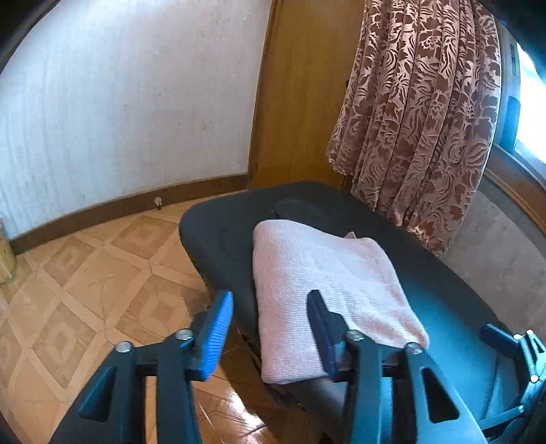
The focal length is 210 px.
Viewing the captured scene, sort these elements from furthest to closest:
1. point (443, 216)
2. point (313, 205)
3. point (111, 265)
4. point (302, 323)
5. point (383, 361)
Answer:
point (111, 265) → point (313, 205) → point (443, 216) → point (302, 323) → point (383, 361)

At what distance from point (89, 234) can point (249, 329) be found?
143.8 centimetres

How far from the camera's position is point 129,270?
0.944 meters

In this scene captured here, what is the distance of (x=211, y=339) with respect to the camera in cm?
7.5

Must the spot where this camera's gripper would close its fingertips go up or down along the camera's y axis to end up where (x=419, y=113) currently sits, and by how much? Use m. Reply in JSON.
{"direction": "up", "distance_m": 0.351}

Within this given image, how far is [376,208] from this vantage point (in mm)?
668

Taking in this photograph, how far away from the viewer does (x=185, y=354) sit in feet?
0.216

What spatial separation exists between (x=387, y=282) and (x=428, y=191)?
1.040 feet

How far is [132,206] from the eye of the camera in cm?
128.6

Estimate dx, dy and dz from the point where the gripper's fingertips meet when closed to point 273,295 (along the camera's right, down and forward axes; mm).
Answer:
(5, 50, 166)

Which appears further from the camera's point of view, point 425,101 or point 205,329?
point 425,101

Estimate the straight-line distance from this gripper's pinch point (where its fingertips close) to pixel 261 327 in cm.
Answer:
17.4

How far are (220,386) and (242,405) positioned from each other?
0.109 m

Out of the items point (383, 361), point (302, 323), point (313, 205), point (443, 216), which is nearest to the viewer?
point (383, 361)

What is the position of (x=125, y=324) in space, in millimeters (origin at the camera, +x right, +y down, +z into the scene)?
(-636, 385, 709)

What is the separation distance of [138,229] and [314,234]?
124.6cm

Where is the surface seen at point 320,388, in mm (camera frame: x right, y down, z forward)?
(69, 206, 228)

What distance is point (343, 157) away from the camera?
72.8cm

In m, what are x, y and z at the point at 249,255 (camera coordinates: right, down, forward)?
(-0.041, 0.038, 0.433)

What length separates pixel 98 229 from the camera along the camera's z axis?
3.680 feet

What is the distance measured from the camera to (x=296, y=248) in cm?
35.8

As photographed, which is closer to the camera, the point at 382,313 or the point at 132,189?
the point at 382,313

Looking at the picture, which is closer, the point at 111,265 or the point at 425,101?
the point at 425,101

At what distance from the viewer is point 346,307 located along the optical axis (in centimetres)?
29.7

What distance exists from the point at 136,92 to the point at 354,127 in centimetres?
119.4

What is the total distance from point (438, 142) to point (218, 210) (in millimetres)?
611

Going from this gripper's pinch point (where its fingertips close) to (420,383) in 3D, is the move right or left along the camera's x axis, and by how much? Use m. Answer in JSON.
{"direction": "right", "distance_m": 0.051}
